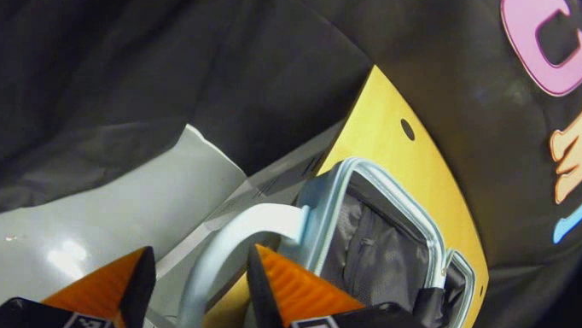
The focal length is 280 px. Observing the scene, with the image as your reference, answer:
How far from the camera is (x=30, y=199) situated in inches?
19.41

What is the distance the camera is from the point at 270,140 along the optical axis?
0.918 m

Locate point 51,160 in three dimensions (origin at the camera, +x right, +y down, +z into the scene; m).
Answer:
(-0.563, 0.002, 0.468)

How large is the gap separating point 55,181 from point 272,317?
2.524 feet

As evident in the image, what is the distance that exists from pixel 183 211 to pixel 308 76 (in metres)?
0.641

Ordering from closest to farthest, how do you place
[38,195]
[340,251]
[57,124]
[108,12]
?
[340,251] < [108,12] < [57,124] < [38,195]

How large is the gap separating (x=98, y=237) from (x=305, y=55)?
85.1cm

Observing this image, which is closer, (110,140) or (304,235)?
(304,235)

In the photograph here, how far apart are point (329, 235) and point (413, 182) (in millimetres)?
370

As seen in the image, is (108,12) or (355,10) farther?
(355,10)

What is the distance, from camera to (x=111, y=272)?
3.43 inches

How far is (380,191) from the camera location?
0.807ft

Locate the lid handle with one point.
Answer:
(216, 275)

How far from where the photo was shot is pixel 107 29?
0.302 metres

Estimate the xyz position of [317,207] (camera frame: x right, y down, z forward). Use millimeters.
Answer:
(19, 33, 185)

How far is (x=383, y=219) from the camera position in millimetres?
265

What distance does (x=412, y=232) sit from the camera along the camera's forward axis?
28.0 cm

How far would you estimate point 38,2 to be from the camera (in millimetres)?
149
